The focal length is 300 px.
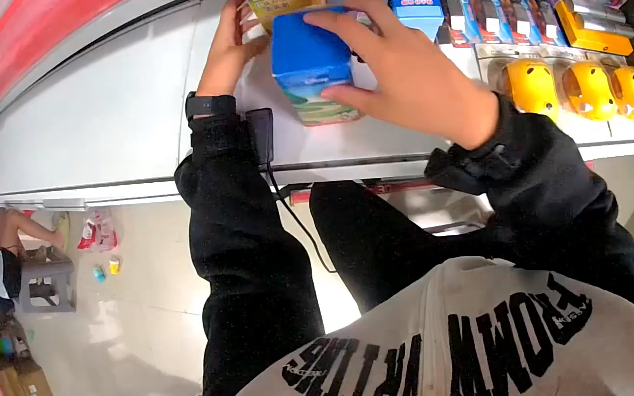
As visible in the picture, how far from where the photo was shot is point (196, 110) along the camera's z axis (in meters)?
0.350

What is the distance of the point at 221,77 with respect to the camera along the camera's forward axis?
33.5 cm

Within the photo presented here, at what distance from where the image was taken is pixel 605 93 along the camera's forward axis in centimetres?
25.2

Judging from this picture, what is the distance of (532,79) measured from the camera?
28.1 cm

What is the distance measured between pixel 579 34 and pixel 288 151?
1.644ft

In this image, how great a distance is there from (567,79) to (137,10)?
0.730m

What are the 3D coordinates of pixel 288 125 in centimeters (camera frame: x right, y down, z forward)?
(-3.9, -9.6, 39.6)

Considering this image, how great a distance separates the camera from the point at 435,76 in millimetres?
205

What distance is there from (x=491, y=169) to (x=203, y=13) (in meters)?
0.510

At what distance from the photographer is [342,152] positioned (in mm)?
394

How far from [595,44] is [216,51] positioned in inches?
23.49

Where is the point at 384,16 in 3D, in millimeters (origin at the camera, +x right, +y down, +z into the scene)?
(52, -149, 213)

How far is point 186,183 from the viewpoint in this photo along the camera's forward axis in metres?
0.353

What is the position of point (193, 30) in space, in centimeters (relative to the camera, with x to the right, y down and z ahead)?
(-22.7, -27.9, 43.7)

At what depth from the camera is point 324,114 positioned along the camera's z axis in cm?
34.9

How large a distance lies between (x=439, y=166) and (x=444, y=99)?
7.7cm

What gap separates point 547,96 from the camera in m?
0.280
